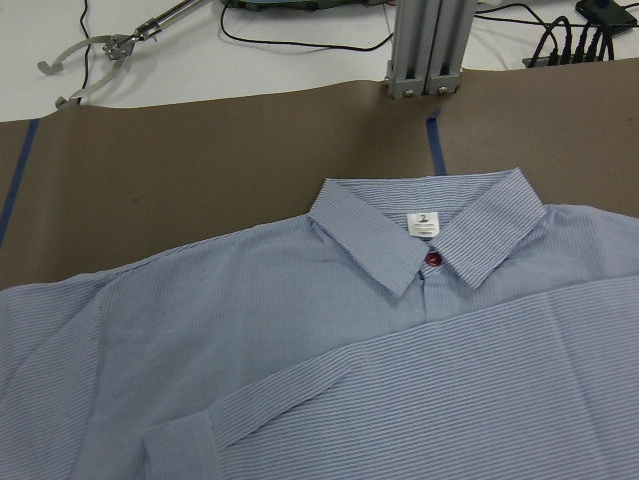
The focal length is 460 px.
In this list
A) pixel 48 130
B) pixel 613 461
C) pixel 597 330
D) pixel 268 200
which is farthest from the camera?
pixel 48 130

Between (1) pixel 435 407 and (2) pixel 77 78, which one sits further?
(2) pixel 77 78

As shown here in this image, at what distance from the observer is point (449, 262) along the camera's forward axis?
35.9 centimetres

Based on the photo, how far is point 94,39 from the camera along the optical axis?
66.2 centimetres

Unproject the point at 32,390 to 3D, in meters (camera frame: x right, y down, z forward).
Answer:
(-0.212, 0.112, 0.338)

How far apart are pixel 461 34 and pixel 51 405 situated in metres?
0.436

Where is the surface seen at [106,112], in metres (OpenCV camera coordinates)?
(-0.218, -0.128, 0.470)

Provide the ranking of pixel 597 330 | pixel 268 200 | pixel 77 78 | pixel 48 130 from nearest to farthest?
pixel 597 330
pixel 268 200
pixel 48 130
pixel 77 78

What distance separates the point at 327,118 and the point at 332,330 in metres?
0.212

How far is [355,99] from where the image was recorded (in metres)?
0.457

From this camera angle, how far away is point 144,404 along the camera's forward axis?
0.328 metres

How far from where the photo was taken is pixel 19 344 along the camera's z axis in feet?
1.166

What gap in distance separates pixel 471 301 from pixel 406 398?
8.9 centimetres

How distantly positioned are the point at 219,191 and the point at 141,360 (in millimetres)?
157

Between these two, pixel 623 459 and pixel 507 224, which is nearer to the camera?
pixel 623 459

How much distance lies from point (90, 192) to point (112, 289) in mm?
108

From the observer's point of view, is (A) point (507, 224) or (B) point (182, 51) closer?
(A) point (507, 224)

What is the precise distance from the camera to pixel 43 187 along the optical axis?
43.1cm

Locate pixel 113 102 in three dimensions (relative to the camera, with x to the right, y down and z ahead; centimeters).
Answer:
(-28.2, -18.5, 62.8)

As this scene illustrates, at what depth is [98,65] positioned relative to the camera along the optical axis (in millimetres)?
665

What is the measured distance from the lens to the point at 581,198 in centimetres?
39.0

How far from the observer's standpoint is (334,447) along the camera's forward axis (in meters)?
0.307

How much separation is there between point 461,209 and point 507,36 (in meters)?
0.386
